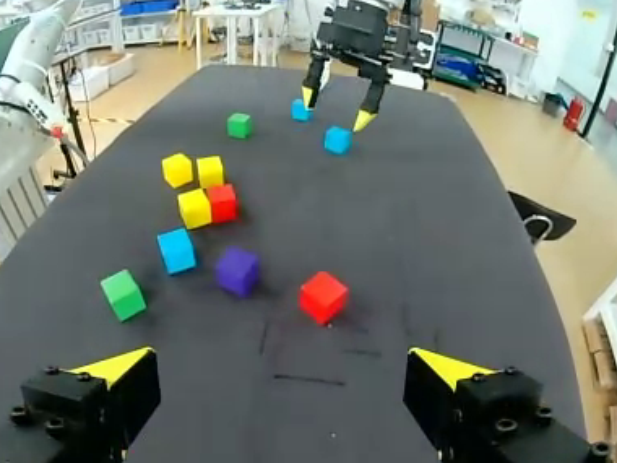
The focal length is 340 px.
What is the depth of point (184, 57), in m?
3.535
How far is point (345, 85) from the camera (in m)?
0.786
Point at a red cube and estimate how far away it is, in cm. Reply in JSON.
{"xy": [322, 298], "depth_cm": 29.0}
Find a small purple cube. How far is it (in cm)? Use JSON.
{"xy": [239, 265], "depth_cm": 30.7}
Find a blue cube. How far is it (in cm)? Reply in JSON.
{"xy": [174, 244], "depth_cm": 32.1}
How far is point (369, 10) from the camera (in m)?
0.398
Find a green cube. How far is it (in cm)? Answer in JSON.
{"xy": [119, 286], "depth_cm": 27.5}
